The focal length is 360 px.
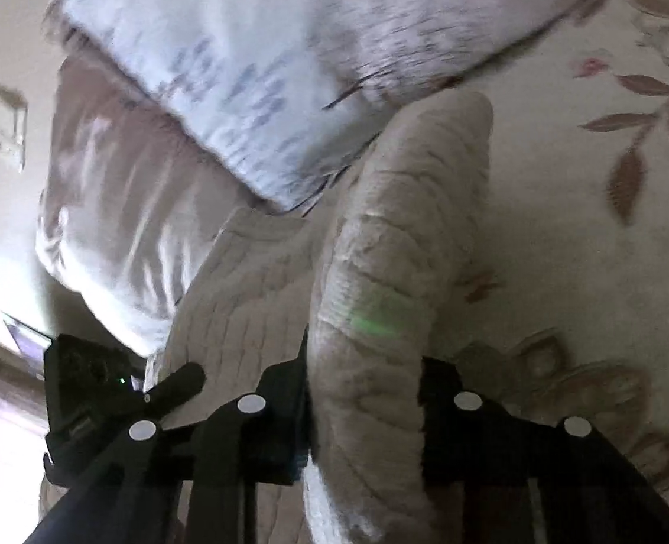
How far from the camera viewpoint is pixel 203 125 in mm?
298

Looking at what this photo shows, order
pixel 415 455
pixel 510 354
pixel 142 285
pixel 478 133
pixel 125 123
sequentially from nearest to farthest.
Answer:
pixel 415 455 → pixel 478 133 → pixel 510 354 → pixel 125 123 → pixel 142 285

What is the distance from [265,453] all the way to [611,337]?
0.116 meters

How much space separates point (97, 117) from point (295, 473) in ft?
1.348

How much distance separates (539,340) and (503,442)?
74 millimetres

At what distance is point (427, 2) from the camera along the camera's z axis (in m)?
0.167

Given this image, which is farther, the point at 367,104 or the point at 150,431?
the point at 367,104

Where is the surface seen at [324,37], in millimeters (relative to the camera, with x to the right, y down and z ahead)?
(-9, -151, 202)

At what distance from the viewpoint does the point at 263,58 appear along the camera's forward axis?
0.728ft

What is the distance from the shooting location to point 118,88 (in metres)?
0.303

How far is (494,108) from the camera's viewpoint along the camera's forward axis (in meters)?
0.192

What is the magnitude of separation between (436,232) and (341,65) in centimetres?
18.9

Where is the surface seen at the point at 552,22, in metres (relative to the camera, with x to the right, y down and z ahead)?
(0.141, -0.161, 0.165)

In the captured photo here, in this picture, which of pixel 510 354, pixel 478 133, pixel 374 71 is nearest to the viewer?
pixel 478 133

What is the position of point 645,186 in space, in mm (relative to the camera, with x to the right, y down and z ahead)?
(123, -31, 102)

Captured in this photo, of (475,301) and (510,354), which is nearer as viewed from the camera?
(510,354)

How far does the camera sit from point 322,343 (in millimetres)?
86

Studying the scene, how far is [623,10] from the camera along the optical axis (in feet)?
0.395

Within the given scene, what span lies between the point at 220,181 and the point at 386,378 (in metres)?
0.334

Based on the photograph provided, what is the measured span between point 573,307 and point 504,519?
0.096 meters

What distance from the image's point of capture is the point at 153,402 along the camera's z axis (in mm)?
192

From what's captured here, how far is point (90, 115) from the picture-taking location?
1.024 feet
